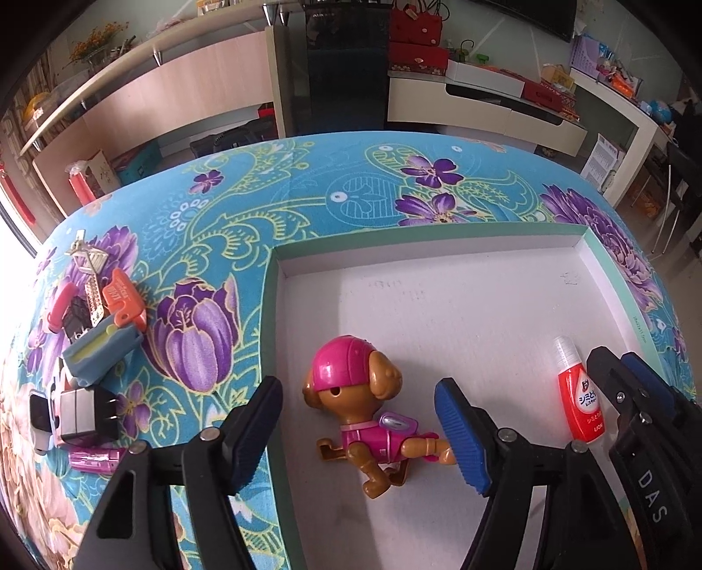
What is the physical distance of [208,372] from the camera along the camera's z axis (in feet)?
0.501

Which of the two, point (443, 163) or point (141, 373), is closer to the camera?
point (141, 373)

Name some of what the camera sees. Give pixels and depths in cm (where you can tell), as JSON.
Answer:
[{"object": "purple tube", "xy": [95, 461]}, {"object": "orange tag", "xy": [123, 297]}, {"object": "black plug adapter", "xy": [85, 414]}, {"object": "shallow green-rimmed tray", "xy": [421, 225]}, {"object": "blue case", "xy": [99, 350]}, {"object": "pink-helmeted toy puppy", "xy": [364, 415], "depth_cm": 11.6}]

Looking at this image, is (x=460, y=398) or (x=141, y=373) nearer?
(x=460, y=398)

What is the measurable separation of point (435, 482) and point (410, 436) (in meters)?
0.042

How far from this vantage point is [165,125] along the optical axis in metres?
0.887

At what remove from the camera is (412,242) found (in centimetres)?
18.2

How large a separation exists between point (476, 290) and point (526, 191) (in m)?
0.181

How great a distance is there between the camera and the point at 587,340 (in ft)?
0.518

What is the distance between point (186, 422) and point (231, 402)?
0.036 meters

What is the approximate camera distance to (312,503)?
0.114 m

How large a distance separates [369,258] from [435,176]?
0.141m

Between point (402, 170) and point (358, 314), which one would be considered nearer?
point (358, 314)

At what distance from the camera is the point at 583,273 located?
0.193 metres

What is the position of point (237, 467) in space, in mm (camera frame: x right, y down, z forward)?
(-34, 45, 62)

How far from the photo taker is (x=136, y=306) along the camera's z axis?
15.8 centimetres

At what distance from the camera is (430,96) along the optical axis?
35.51 inches

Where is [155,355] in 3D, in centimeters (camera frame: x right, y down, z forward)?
(-14.9, 3.5, 15.7)
